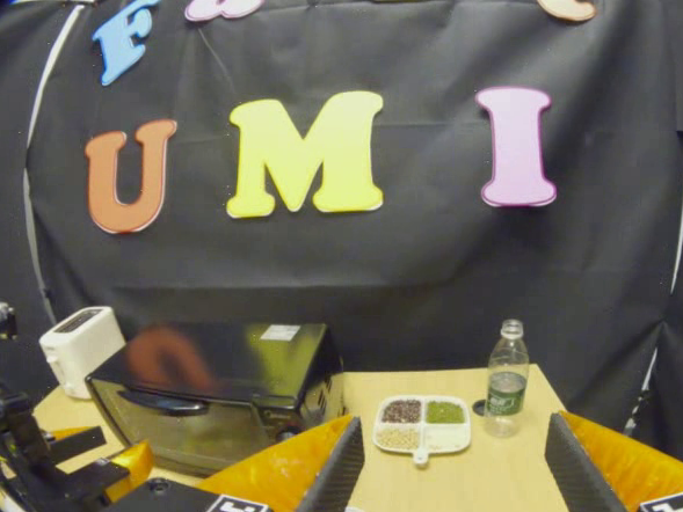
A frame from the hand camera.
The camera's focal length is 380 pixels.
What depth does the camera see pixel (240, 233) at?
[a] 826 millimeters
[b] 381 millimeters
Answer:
[a]
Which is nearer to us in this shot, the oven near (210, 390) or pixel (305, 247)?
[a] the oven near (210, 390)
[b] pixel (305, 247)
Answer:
[a]
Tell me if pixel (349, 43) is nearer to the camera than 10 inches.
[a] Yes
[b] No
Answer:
[b]
